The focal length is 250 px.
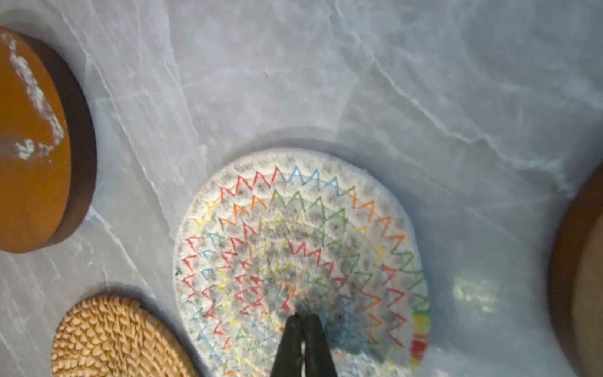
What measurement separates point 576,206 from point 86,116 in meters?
0.197

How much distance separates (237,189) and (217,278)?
1.54 inches

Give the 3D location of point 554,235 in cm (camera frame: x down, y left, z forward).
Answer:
(1.4, -7.9, 7.6)

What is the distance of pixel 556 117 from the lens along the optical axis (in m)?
0.072

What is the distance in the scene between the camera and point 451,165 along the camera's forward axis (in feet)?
0.267

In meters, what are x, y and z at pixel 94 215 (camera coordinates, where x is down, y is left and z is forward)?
(0.013, 0.109, 0.135)

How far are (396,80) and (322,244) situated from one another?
6.0 centimetres

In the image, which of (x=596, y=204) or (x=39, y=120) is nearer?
(x=596, y=204)

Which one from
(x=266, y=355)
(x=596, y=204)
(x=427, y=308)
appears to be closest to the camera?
(x=596, y=204)

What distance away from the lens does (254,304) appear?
10.6 cm

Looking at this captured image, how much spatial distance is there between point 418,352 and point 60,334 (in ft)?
0.616

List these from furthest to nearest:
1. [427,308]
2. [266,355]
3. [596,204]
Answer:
[266,355] → [427,308] → [596,204]

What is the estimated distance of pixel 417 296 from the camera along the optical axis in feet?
0.285

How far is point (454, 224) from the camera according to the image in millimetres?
83

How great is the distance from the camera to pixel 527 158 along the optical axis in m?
0.075

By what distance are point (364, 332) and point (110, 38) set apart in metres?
0.163

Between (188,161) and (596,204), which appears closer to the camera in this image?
(596,204)

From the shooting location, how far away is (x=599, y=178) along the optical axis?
68mm

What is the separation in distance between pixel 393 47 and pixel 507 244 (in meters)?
0.071

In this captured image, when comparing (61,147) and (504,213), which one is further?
(61,147)

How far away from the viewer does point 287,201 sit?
9.4cm

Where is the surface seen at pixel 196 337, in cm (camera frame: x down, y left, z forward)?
(6.5, 4.8, 11.8)

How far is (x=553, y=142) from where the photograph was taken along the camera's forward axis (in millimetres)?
73
